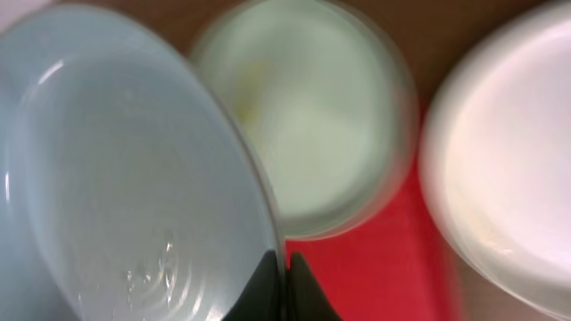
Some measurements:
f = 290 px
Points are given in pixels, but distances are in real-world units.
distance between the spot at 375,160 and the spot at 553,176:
107 millimeters
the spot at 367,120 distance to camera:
223 millimeters
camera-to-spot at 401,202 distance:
218 millimeters
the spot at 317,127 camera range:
240 millimeters
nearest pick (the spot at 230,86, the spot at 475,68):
the spot at 475,68
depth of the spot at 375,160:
222 millimeters
